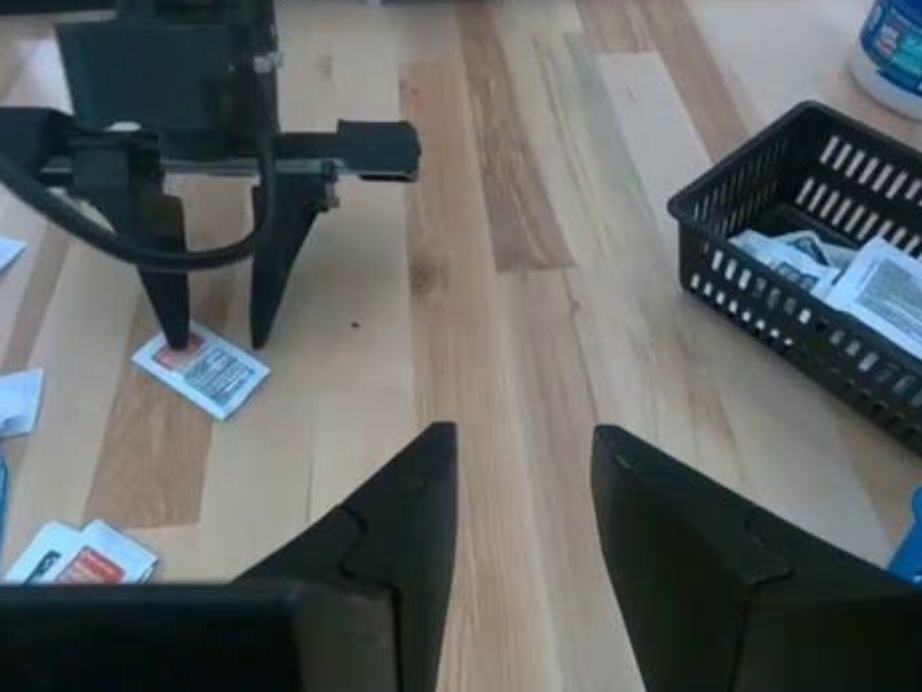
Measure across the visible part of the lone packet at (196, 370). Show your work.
True size ~ 3.0 cm
Edge pixels: (181, 394), (219, 337)
Size in the image = sqrt((219 - 181)**2 + (394 - 337)**2) = 69 px
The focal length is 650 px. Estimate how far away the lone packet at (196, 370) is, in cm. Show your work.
Distance = focal length * true size / size in the image = 650 * 3.0 / 69 = 28.3 cm
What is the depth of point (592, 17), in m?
0.45
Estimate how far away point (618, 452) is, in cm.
9.3
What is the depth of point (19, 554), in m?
0.24
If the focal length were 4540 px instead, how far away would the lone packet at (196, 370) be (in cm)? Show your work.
Distance = focal length * true size / size in the image = 4540 * 3.0 / 69 = 197.4 cm
